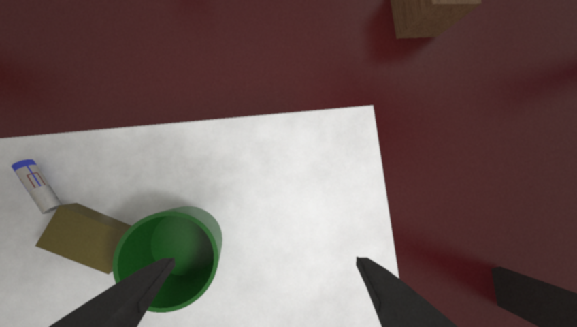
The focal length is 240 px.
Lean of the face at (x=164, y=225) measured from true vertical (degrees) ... 89
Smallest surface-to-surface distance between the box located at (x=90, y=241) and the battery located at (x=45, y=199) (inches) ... 0.4
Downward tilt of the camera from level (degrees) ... 80
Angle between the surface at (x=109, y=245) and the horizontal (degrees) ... 0
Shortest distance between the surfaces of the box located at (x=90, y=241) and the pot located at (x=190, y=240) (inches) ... 0.5
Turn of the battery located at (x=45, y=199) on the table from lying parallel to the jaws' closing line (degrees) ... 58
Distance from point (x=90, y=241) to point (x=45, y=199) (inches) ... 3.1
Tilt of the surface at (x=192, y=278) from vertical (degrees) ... 3
